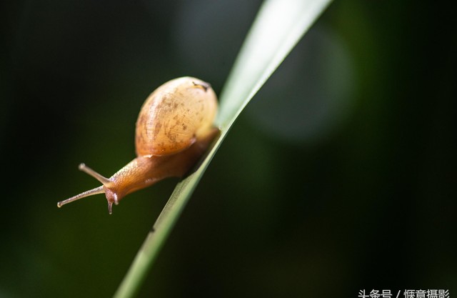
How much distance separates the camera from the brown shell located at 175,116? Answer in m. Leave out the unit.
0.077

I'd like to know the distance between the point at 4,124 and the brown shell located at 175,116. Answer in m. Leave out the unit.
0.036

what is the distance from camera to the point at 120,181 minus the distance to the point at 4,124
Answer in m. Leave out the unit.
-0.022

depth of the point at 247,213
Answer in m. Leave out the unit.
0.085

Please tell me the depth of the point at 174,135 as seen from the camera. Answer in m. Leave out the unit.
0.077

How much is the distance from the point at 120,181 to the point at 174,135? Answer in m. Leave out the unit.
0.009

